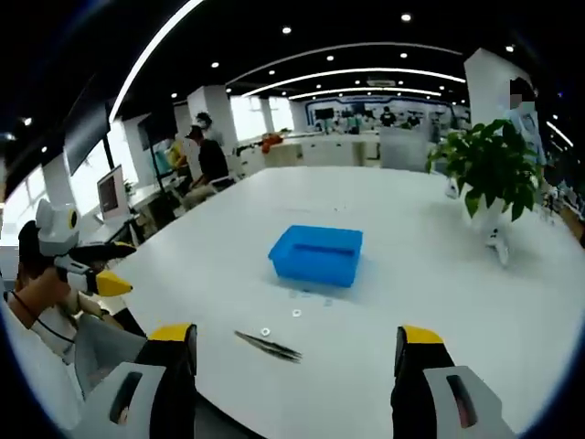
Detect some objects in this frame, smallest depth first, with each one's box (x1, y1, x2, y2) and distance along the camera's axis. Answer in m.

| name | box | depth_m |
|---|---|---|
| metal tweezers | [234, 331, 302, 363] | 0.250 |
| blue plastic box | [269, 225, 363, 287] | 0.411 |
| computer monitor | [138, 104, 177, 150] | 1.257 |
| office chair | [209, 172, 240, 194] | 2.019 |
| computer monitor | [314, 108, 334, 121] | 4.757 |

